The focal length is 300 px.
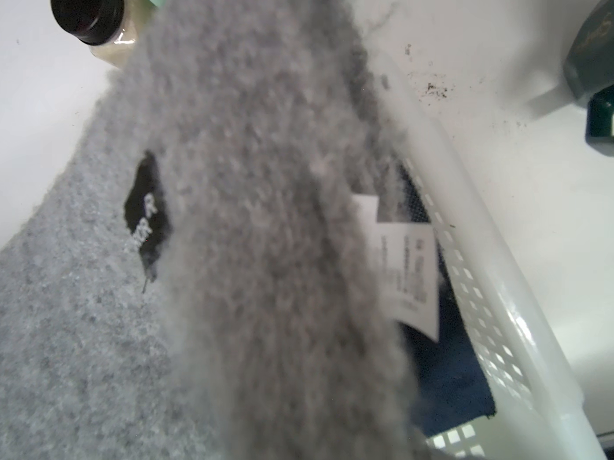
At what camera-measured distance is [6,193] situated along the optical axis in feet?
1.125

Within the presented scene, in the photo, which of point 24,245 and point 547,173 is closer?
point 24,245

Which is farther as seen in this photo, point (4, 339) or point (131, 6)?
point (131, 6)

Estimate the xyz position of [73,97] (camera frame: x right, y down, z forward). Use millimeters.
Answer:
(-248, -131, 310)

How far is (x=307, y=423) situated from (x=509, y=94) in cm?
25.0

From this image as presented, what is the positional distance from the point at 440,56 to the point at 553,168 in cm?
11.6

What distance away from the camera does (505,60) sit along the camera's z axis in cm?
21.8

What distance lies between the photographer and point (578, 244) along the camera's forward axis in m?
0.221

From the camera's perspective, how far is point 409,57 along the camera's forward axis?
0.761ft

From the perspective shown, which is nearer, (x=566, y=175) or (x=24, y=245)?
(x=24, y=245)

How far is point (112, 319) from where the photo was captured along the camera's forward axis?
12.2cm

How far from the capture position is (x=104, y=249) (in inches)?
4.82

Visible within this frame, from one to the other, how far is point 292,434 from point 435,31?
0.267 meters

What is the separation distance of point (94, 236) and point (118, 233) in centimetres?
1.3

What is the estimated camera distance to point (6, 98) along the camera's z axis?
331 mm

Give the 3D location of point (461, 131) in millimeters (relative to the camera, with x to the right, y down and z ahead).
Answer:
(122, -72, 229)

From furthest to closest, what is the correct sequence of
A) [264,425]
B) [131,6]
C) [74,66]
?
[74,66], [131,6], [264,425]

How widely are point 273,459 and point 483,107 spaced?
9.98 inches

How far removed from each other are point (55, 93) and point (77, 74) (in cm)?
3.5

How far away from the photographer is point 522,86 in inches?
8.55

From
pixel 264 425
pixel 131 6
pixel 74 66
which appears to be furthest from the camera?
pixel 74 66

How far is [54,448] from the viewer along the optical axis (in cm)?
12.7

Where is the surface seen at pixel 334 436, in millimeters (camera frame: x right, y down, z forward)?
(6, 43, 68)
